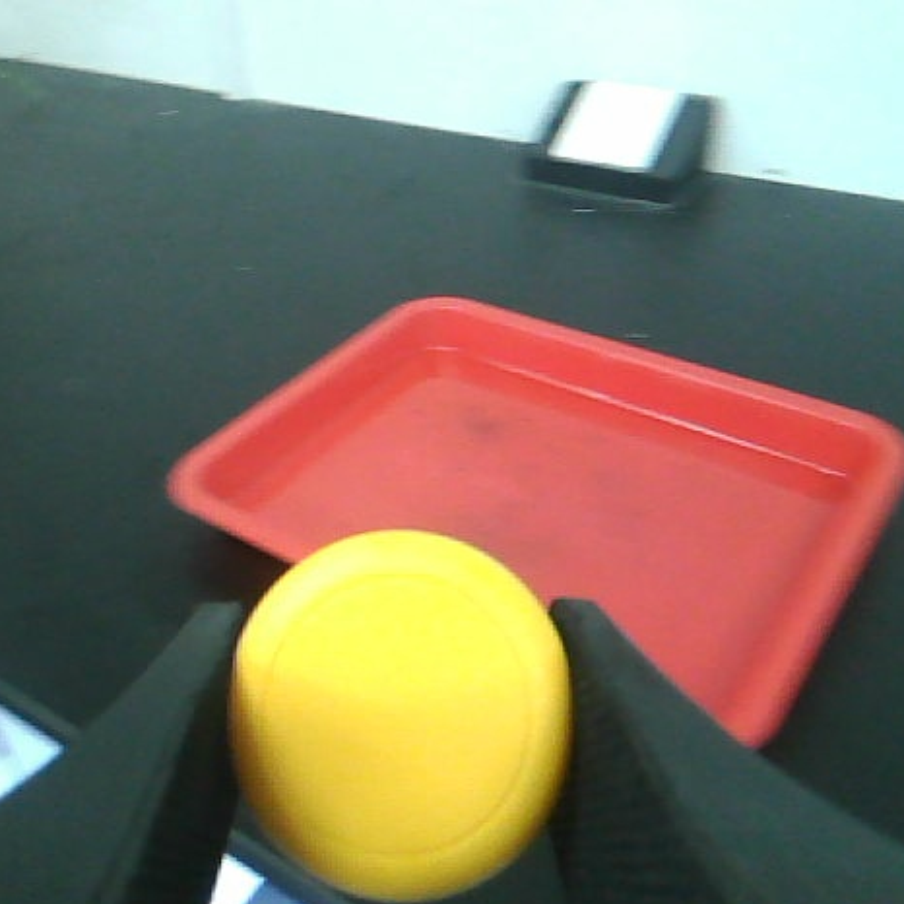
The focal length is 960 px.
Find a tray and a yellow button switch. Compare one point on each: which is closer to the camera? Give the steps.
Tray: pixel (709, 503), depth ~ 52.8 cm
Yellow button switch: pixel (402, 728), depth ~ 10.2 cm
Compare the depths: 10.2 < 52.8
Answer: yellow button switch
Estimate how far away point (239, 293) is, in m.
0.772
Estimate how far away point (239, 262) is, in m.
0.818
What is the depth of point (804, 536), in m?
0.503
